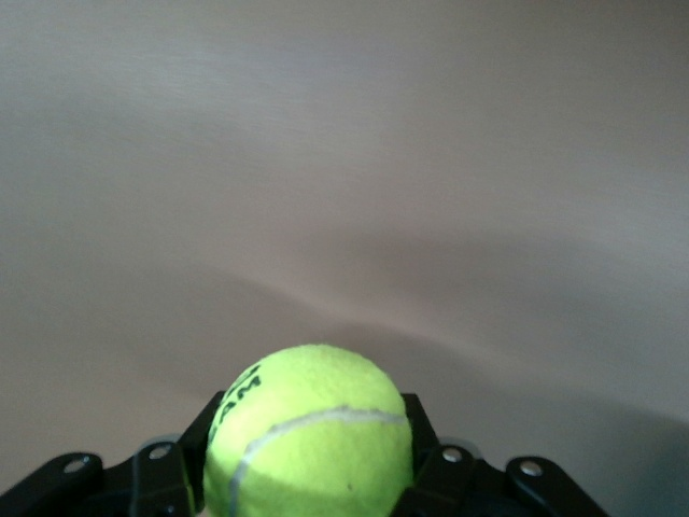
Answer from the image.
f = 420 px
please estimate depth for the yellow-green tennis ball at pixel (310, 432)
a. 0.112 m
b. 0.079 m
-> a.
How far back from the lens is the spot at (553, 156)?
a. 0.321 m
b. 0.168 m
c. 0.613 m
d. 1.171 m
-> b.
Range to the spot at (496, 36)?
a. 0.302 m
b. 0.162 m
-> b.
the camera and the spot at (163, 157) less than 0.4 m apart?
a. Yes
b. No
-> a.
